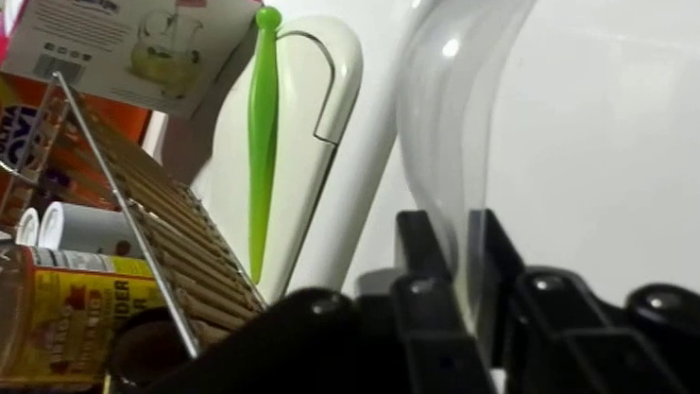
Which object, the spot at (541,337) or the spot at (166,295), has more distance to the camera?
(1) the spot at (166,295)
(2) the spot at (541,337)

(1) the spot at (166,295)

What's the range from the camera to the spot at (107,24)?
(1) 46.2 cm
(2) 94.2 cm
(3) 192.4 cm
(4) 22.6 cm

(1) 46.2 cm

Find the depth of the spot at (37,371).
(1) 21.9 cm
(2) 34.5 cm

(2) 34.5 cm

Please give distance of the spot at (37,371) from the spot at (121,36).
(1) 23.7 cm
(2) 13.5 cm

(1) 23.7 cm

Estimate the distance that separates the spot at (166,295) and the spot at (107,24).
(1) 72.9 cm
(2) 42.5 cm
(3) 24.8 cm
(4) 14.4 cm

(3) 24.8 cm

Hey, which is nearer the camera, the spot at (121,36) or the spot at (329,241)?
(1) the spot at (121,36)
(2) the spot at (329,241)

(2) the spot at (329,241)

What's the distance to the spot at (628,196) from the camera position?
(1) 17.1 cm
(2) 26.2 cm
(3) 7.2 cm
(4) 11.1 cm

(2) 26.2 cm

